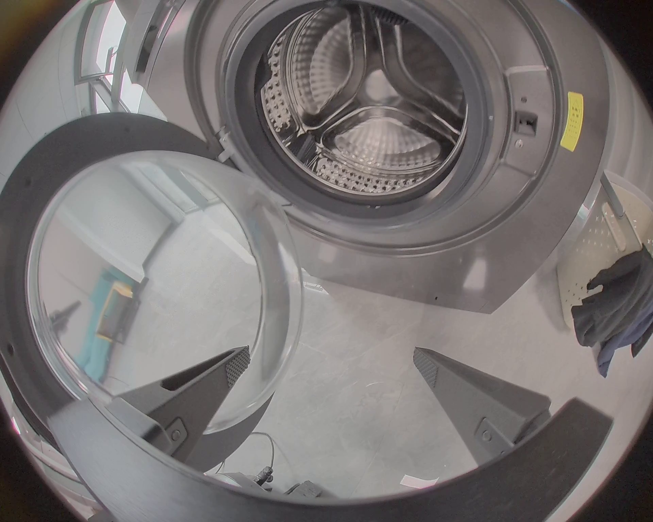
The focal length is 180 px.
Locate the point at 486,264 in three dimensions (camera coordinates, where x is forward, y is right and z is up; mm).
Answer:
(225, 256, -6)

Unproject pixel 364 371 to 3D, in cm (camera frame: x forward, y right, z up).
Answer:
(43.3, 10.4, -30.2)

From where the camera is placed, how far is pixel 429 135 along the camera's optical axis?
0.337 metres

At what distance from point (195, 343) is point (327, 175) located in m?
1.039

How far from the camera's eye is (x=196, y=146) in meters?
0.218

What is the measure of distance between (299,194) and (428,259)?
26.1 cm

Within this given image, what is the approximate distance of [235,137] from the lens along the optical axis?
0.215 metres

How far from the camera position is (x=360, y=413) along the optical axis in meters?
0.371

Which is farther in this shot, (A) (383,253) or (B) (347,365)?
(B) (347,365)

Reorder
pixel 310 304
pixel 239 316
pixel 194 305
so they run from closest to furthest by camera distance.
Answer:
pixel 310 304 → pixel 239 316 → pixel 194 305

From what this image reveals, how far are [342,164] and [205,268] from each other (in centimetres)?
121.6

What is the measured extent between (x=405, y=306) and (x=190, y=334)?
1.120 meters

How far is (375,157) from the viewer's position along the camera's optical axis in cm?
44.3

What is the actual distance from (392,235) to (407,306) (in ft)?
0.968

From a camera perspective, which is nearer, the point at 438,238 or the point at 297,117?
the point at 438,238

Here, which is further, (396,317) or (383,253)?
(396,317)

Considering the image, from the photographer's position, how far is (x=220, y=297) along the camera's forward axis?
0.885 meters

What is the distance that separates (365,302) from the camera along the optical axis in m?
0.547

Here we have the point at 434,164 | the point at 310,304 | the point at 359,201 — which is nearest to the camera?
the point at 359,201

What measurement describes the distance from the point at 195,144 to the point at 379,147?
0.427m

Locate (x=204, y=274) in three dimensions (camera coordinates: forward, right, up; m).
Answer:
(1.119, -0.881, -0.096)

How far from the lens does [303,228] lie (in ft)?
1.257

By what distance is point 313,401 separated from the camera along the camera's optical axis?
434 millimetres
